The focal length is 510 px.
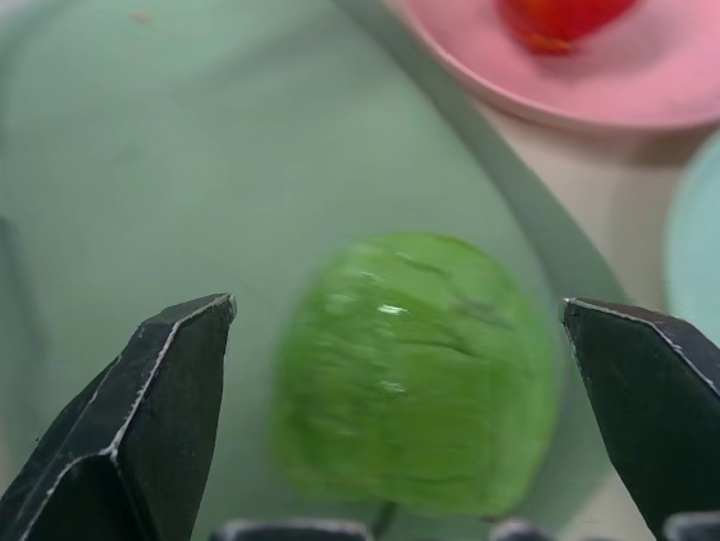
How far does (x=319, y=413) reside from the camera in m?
0.110

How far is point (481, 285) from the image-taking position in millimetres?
117

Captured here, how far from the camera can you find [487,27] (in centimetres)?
22.7

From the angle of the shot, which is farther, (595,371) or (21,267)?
(21,267)

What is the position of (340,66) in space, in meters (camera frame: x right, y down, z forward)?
(-0.009, -0.091, 0.224)

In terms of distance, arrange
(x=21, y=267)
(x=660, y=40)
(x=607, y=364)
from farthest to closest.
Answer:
(x=660, y=40)
(x=21, y=267)
(x=607, y=364)

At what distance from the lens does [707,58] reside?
0.212 m

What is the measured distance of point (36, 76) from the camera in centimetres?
22.1

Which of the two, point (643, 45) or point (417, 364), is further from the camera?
point (643, 45)

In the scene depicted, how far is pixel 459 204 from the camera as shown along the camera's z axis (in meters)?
0.191

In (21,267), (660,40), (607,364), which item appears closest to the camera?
(607,364)

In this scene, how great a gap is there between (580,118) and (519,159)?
27mm

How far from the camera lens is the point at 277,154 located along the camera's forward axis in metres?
0.204

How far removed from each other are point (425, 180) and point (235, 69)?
0.334ft

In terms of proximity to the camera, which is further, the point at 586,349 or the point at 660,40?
the point at 660,40

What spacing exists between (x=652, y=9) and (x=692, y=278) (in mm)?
141

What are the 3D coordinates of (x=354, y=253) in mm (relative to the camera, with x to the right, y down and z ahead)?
(-1, -4, 124)

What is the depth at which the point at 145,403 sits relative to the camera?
0.209 feet

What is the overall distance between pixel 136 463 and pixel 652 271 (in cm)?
17.6

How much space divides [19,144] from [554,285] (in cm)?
21.7

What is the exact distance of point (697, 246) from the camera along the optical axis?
0.567ft

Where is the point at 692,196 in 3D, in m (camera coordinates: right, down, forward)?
(0.118, -0.026, 0.178)

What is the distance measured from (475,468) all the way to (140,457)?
2.77 inches
